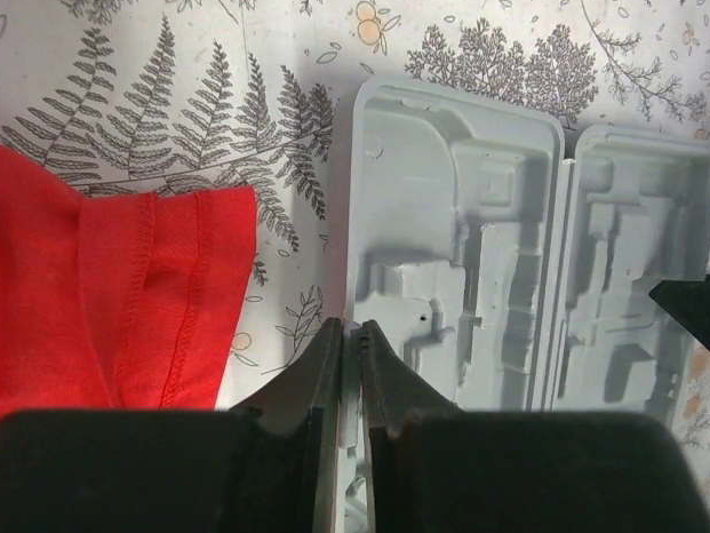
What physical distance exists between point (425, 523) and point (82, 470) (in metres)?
0.03

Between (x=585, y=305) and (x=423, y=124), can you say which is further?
(x=585, y=305)

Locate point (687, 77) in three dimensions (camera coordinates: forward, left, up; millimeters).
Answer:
(269, -205, 116)

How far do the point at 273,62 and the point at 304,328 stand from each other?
0.11 metres

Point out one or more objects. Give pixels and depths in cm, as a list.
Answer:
- red cloth (106, 289): 14.3 cm

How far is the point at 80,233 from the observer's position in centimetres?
13.6

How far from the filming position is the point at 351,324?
145 mm

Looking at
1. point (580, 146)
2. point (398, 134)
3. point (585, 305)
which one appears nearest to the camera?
point (398, 134)

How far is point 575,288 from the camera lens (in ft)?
0.79

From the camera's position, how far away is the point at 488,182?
0.20 metres

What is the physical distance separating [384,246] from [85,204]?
0.353 ft

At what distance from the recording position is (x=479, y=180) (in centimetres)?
20.1

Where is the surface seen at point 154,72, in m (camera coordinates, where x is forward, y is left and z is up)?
(0.155, 0.070, 0.068)

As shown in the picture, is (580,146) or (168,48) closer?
(168,48)

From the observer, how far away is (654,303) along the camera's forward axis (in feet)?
0.90

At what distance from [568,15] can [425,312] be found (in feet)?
0.56

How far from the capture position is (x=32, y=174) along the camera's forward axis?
137 millimetres

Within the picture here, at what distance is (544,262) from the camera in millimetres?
212
